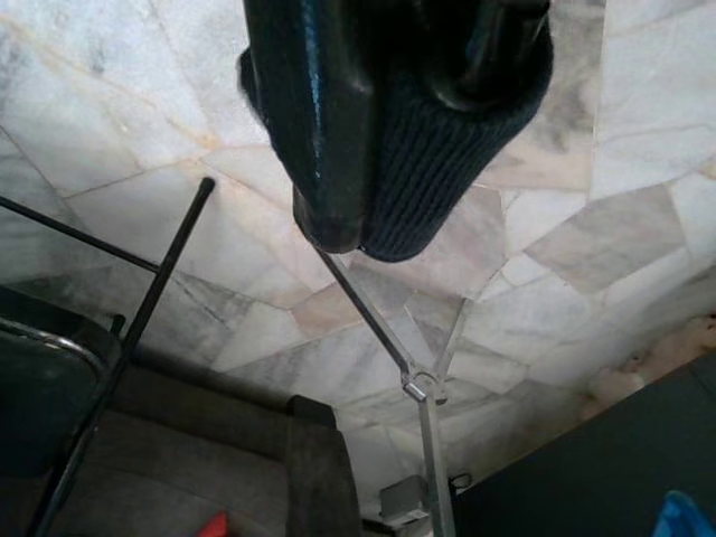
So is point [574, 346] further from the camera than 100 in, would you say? No.
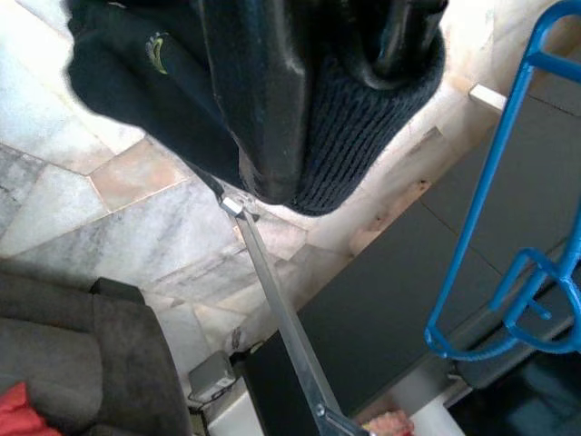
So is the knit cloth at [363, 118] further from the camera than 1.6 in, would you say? Yes.
